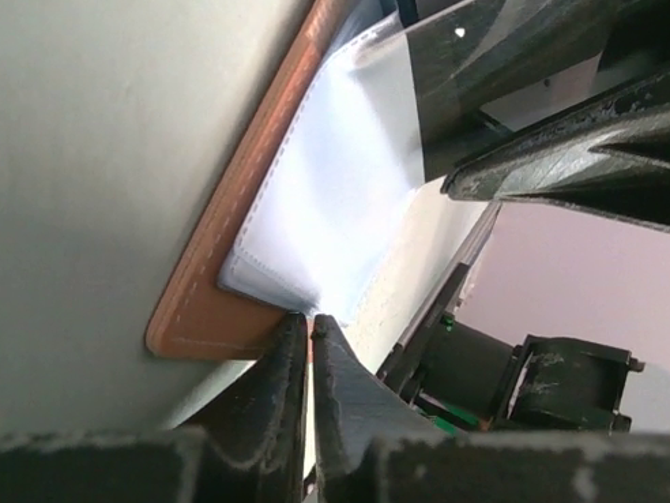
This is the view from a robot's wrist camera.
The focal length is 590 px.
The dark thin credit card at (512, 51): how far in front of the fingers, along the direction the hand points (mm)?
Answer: 34
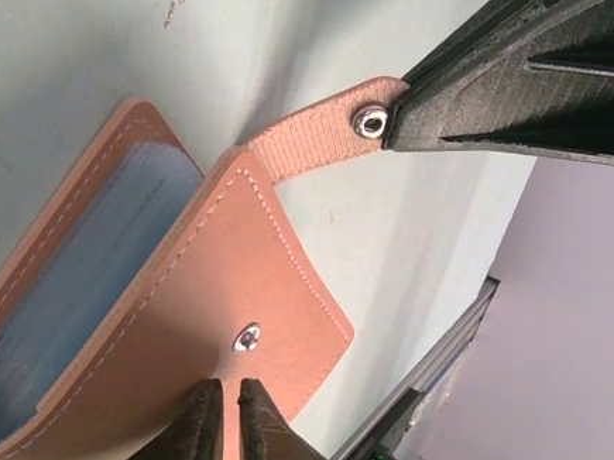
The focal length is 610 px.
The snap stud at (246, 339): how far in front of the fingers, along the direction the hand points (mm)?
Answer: 6
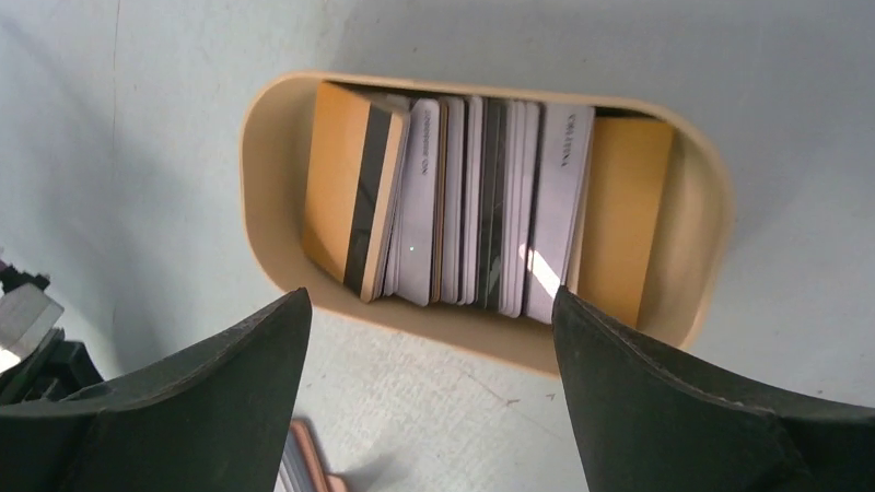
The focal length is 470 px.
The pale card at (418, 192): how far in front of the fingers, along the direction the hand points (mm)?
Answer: 54
